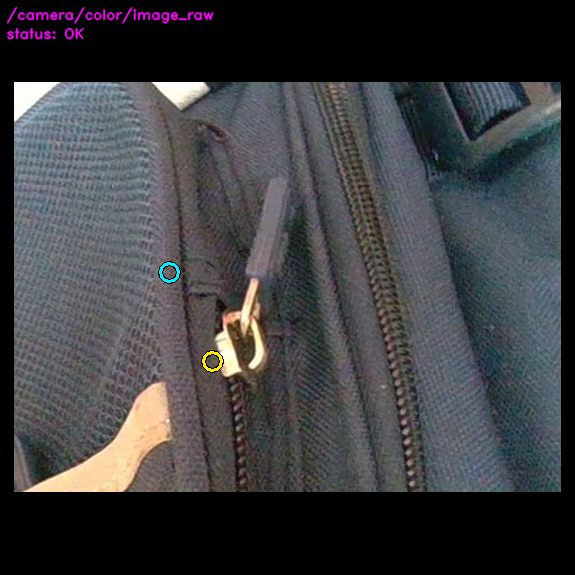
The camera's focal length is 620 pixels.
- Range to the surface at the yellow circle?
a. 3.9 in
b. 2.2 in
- a
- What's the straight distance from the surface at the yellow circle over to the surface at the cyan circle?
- 0.7 in
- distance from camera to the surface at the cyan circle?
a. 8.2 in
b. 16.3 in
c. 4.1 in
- c
